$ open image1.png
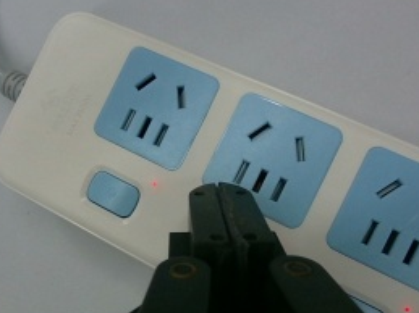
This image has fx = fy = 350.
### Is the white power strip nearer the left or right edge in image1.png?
left

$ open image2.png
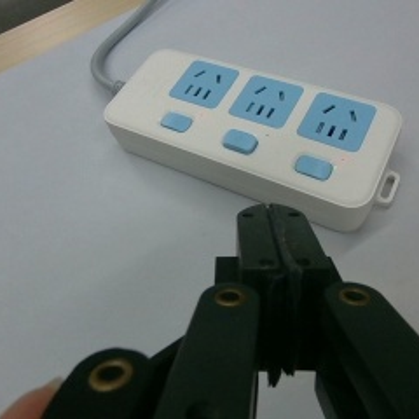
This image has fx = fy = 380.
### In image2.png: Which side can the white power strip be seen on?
right

